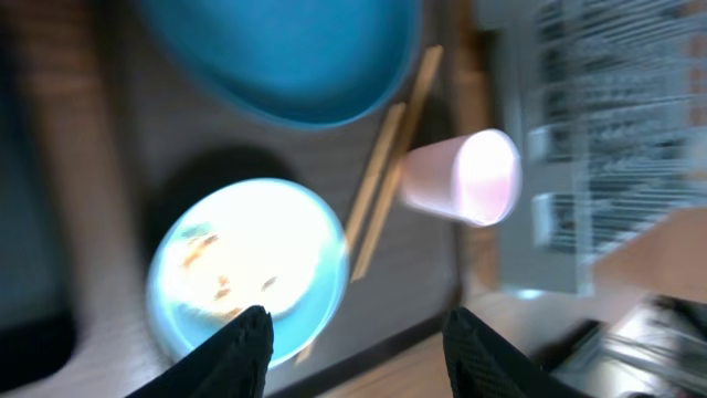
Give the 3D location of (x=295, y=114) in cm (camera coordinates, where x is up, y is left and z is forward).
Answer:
(6.1, 4.4, 25.6)

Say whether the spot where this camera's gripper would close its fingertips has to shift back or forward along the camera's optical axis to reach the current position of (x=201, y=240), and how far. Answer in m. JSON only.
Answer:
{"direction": "forward", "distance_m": 0.140}

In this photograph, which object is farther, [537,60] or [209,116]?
[537,60]

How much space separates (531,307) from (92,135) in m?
0.523

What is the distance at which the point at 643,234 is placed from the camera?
0.734 metres

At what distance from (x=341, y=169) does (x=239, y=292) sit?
12.8cm

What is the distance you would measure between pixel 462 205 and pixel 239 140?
17.2cm

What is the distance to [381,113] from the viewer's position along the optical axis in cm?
33.1

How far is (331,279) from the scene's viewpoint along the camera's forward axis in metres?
0.261

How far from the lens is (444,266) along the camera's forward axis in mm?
385

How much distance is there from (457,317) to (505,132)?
36.2cm

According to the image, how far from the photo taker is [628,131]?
623 millimetres

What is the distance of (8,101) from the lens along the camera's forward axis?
18.9cm

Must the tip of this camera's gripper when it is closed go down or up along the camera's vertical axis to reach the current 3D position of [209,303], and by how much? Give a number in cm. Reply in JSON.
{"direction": "down", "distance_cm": 3.6}

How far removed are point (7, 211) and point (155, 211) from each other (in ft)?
0.229

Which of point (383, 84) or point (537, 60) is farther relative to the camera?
point (537, 60)

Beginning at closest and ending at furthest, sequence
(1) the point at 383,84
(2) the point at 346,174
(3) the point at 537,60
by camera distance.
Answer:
(1) the point at 383,84, (2) the point at 346,174, (3) the point at 537,60

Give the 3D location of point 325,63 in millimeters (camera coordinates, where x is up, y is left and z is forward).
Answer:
(109, 25, 287)

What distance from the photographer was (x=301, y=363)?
0.963ft

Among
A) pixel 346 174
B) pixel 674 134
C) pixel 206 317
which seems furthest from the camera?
pixel 674 134

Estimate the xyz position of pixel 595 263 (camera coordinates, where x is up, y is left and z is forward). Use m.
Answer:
(-0.109, -0.409, 0.607)

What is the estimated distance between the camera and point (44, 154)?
0.197m

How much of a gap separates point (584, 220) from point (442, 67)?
0.692ft

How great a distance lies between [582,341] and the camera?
0.563 m

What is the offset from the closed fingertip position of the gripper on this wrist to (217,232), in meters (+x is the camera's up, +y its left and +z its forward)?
(0.012, 0.093, 0.145)

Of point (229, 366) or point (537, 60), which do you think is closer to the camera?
point (229, 366)

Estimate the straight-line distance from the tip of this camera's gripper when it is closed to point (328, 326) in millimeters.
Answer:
226
